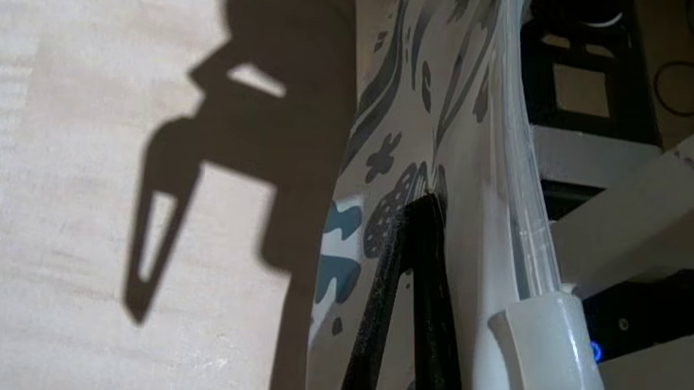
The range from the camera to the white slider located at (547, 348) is 6.5 centimetres.
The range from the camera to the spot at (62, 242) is 21.1 centimetres.
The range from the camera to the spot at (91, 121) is 23.2 centimetres.
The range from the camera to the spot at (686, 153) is 31.1 centimetres.
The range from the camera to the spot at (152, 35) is 25.5 centimetres.
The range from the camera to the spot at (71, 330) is 20.0 centimetres.
